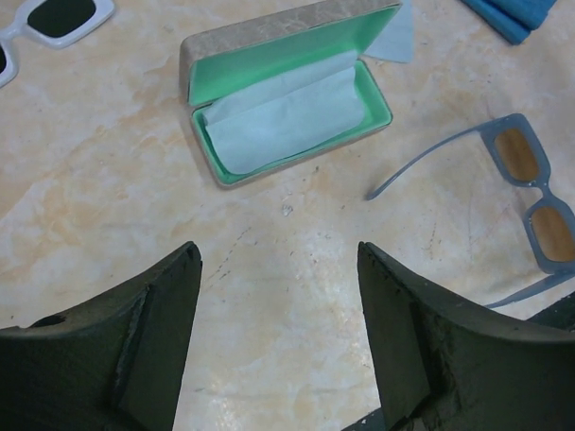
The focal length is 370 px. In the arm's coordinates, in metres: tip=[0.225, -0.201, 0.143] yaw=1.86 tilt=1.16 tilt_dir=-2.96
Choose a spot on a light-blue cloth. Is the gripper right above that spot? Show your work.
Light-blue cloth: at (392, 45)
Where the gripper would land: (240, 277)
Gap right in the picture ≈ 0.137 m
Gap up in the picture ≈ 0.219 m
Picture right, in the arm's axes = (cos(yaw), sin(yaw)) = (cos(1.86), sin(1.86)) = (-0.285, 0.958)
Picture up, in the arm's axes = (-sin(yaw), cos(yaw)) = (-0.958, -0.285)
Move = gap right × picture right + gap up × picture up = 0.137 × (-0.285, 0.958) + 0.219 × (-0.958, -0.285) = (-0.249, 0.069) m
Goal = tip + move = (0.225, -0.201) + (-0.249, 0.069) = (-0.024, -0.132) m
Distance to move = √((-0.249)² + 0.069²) = 0.258 m
Lined up (within 0.02 m)? 0.258 ≥ 0.02, so no
